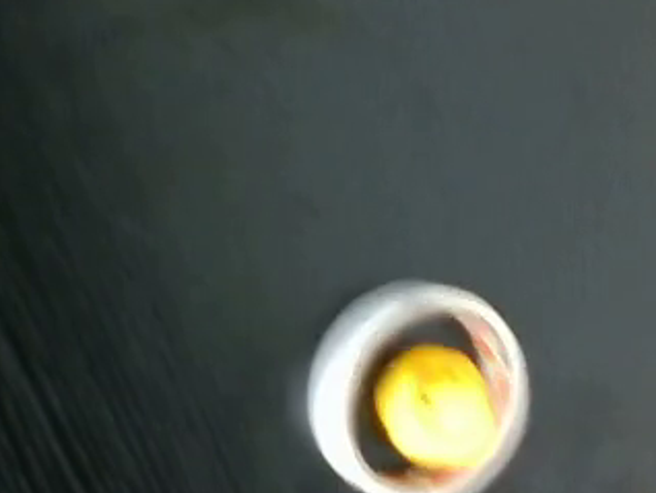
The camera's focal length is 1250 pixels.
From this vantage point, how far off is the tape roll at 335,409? It's roughly 52.3 cm from the lens.
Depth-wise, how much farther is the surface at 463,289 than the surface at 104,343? 8.6 cm farther.
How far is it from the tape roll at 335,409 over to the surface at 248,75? 14.3 cm or so.
